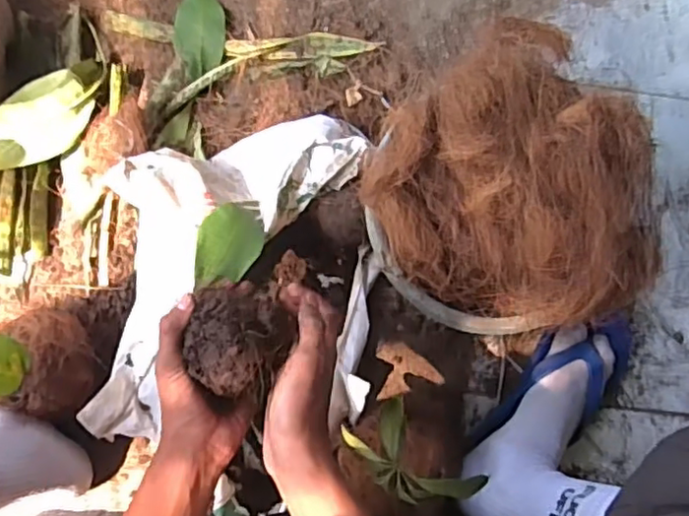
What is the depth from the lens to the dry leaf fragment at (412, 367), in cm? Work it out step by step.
Opposite edges: (384, 383), (444, 382)
True size across the view ≈ 7.2 cm
Apparent size = √((444 - 384)² + (383 - 382)²) = 60 px
Focal length ≈ 630 px
Depth = focal length × true size / apparent size = 630 × 7.2 / 60 = 75.6 cm
